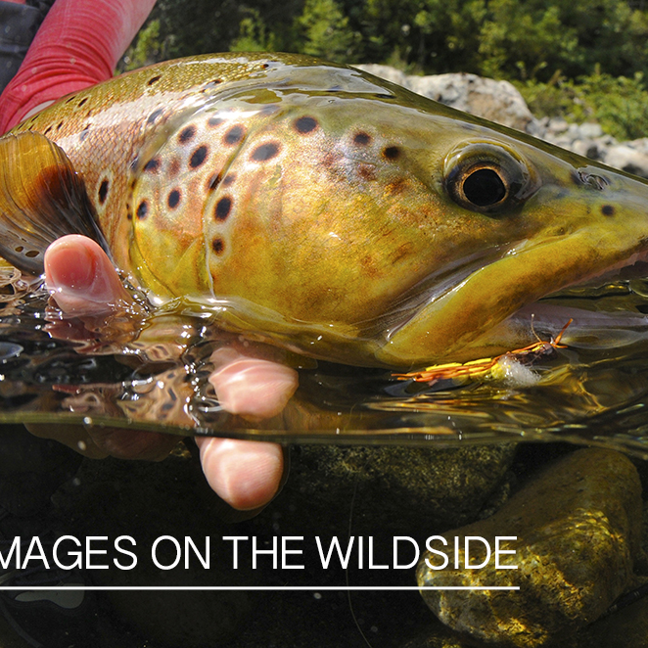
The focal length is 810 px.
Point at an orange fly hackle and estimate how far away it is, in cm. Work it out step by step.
Pixel: (485, 363)
Endpoints: (393, 376), (567, 346)
Apparent size = sqrt((567 - 393)^2 + (376 - 346)^2) = 177 px
True size ≈ 5.5 cm
Depth = focal length * true size / apparent size = 810 * 5.5 / 177 = 25.2 cm
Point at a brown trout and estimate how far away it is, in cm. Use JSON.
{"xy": [308, 206], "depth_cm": 24.5}
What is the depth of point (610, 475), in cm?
27.3
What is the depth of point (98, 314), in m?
0.272
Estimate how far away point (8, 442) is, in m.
0.271
